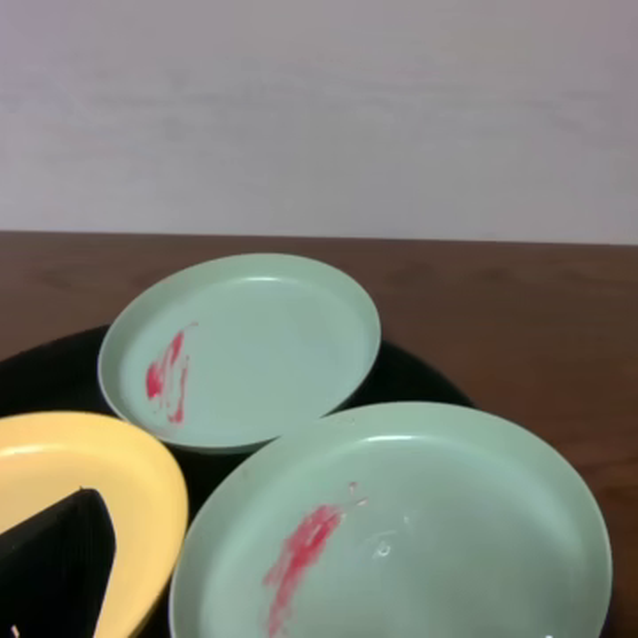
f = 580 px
[request] The gripper needs to line up with the mint-green plate at (238,351); what side-to-side move does that take?
(1) right by 97 millimeters (2) left by 97 millimeters
[reply] 2
[request] Can you confirm the pale mint plate at (404,525) lies to the right of the end effector?
(1) No (2) Yes
[reply] 2
[request] How far ahead along the tool axis is the pale mint plate at (404,525) from the TCP?
(1) 89 millimeters (2) 225 millimeters (3) 56 millimeters (4) 141 millimeters
[reply] 4
[request] How far is it, along the gripper's heading, from the fingertips to the mint-green plate at (238,351)?
(1) 274 millimeters (2) 79 millimeters (3) 147 millimeters (4) 42 millimeters
[reply] 1
